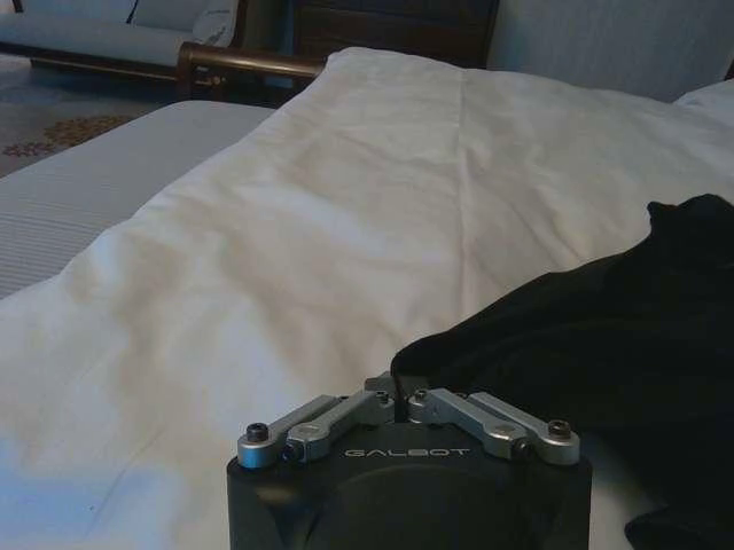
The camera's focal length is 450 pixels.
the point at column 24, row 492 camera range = 18 centimeters
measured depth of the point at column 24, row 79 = 303 centimeters
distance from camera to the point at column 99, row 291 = 27 centimeters
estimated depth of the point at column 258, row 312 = 27 centimeters
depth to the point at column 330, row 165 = 49 centimeters
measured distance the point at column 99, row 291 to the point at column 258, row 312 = 10 centimeters
